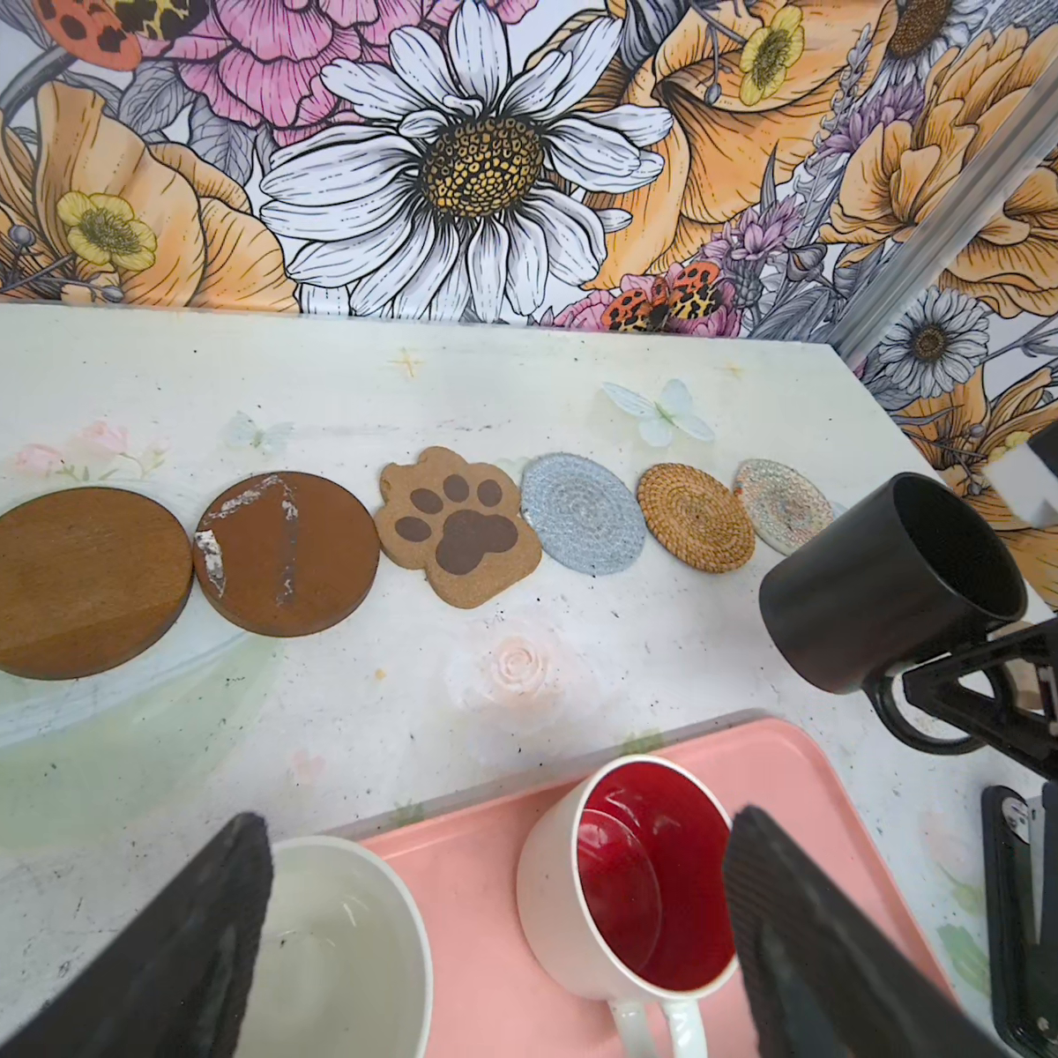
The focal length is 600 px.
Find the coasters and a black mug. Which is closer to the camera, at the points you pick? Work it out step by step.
Coasters: at (454, 526), depth ≈ 42.2 cm
Black mug: at (868, 597), depth ≈ 29.5 cm
Depths: 29.5 < 42.2
Closer: black mug
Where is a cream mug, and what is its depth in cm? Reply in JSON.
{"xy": [335, 945], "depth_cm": 25.3}
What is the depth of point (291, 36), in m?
0.389
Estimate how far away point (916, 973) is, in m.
0.063
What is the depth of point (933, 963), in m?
0.336
